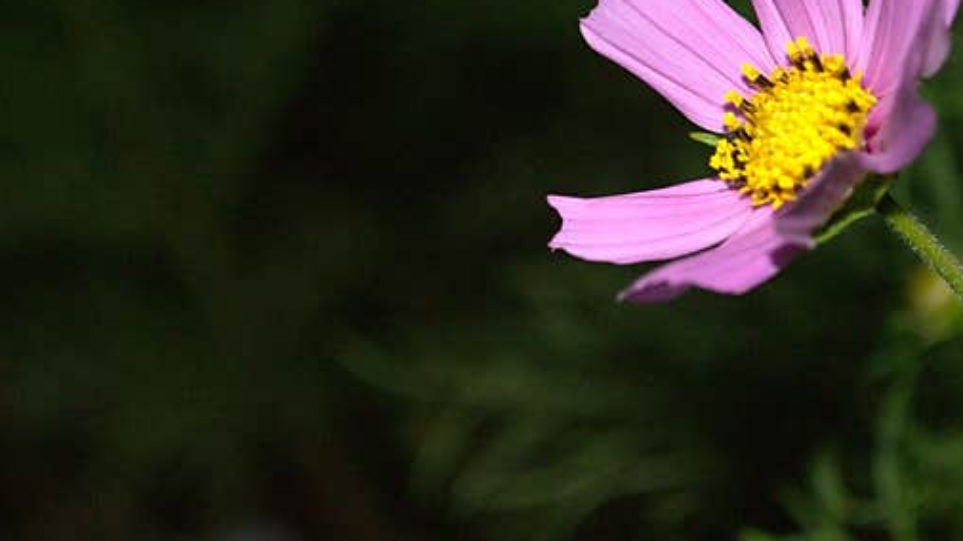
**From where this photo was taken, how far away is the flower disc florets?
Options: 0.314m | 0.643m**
0.314m

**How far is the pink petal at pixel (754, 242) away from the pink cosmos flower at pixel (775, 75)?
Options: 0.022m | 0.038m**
0.038m

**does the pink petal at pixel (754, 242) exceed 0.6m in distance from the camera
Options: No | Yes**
No

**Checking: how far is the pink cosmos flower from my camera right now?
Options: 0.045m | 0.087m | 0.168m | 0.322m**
0.322m

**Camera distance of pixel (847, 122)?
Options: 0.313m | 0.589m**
0.313m

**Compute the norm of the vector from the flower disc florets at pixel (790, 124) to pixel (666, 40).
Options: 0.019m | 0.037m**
0.019m

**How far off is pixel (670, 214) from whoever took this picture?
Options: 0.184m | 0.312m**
0.312m

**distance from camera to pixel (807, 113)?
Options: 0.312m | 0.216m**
0.312m

